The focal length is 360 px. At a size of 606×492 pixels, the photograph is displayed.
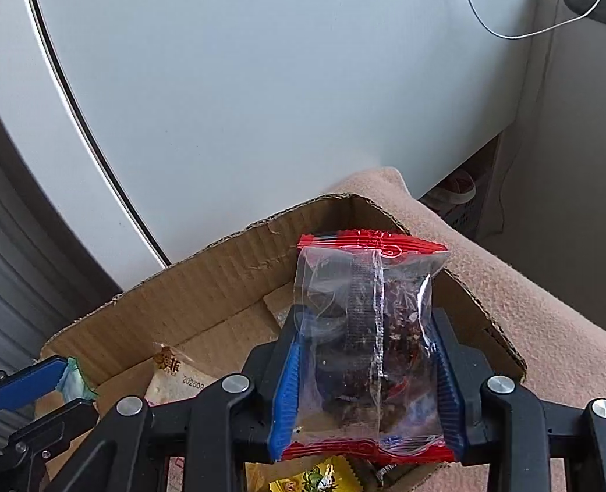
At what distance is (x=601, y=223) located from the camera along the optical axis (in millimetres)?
502

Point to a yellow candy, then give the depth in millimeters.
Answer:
(315,487), 166 millimeters

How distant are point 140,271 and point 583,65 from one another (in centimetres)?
64.9

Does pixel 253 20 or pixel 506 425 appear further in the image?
pixel 253 20

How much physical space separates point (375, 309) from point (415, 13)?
1.007ft

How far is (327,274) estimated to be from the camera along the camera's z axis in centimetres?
11.2

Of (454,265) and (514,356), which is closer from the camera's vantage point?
(514,356)

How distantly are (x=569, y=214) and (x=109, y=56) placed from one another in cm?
75.0

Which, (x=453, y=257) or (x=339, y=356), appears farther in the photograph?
(x=453, y=257)

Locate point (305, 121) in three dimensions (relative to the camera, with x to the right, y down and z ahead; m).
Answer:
(0.000, -0.101, 0.281)

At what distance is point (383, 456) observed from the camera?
92mm

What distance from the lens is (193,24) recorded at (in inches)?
7.03

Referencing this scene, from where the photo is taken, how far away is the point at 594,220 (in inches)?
20.21

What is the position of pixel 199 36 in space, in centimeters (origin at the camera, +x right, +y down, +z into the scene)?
(-6.8, -12.5, 18.6)

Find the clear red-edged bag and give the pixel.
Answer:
(370, 341)

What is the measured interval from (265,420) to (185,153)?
200 mm

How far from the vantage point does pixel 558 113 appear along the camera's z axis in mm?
476

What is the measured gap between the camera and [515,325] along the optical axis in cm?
21.1

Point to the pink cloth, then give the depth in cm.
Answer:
[564, 323], 19.9 cm

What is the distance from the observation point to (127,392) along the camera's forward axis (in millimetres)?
226
